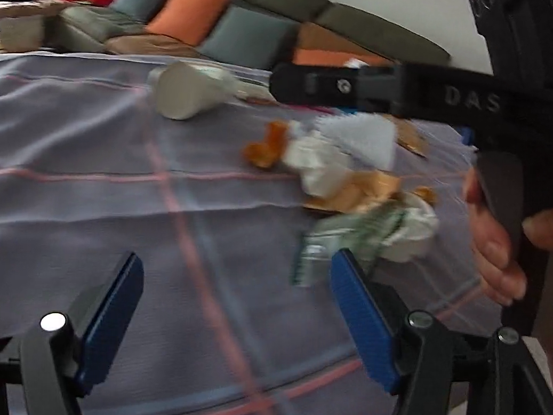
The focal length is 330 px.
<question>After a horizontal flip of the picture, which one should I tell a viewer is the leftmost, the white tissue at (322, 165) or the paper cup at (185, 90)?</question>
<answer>the white tissue</answer>
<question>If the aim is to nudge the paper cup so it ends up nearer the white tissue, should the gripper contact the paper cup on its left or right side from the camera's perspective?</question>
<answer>left</answer>
